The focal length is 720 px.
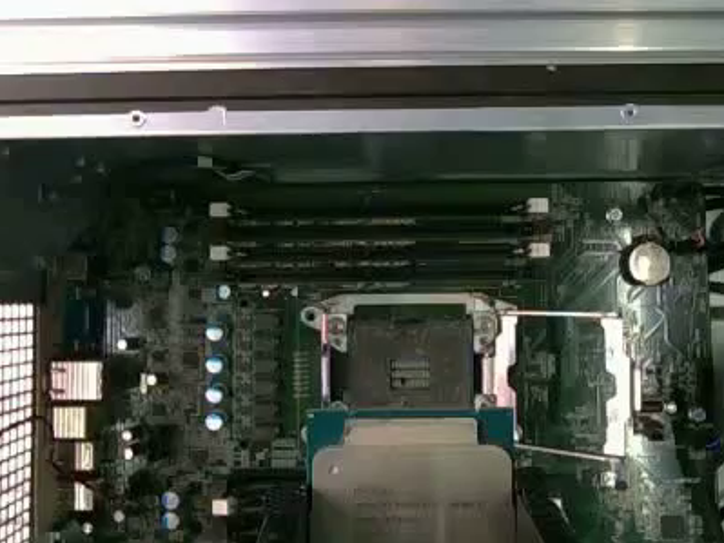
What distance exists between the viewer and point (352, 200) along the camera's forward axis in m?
0.347

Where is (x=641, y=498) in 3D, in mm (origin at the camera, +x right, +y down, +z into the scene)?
(131, 106, 340)

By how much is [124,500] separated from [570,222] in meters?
0.249

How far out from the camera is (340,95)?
19.9cm

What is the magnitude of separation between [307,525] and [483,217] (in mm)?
220

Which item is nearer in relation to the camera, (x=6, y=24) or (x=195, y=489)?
(x=195, y=489)

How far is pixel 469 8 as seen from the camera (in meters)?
0.368

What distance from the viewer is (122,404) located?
1.141 feet

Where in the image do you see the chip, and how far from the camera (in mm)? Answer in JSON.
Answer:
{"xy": [412, 520], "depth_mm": 154}

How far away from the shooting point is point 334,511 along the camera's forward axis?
0.155 metres

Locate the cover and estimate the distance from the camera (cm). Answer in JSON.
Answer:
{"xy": [572, 389], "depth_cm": 34.2}

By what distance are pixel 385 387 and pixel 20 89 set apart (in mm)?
206

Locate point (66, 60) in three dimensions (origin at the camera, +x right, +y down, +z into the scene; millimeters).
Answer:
(-155, -110, 371)

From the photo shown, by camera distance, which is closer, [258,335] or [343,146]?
[343,146]

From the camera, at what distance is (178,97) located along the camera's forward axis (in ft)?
0.655

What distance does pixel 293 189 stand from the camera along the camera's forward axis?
34.8 centimetres

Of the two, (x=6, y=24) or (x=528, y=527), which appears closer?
(x=528, y=527)

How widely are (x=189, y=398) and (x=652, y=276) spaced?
0.226 meters

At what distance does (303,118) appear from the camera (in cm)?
19.9
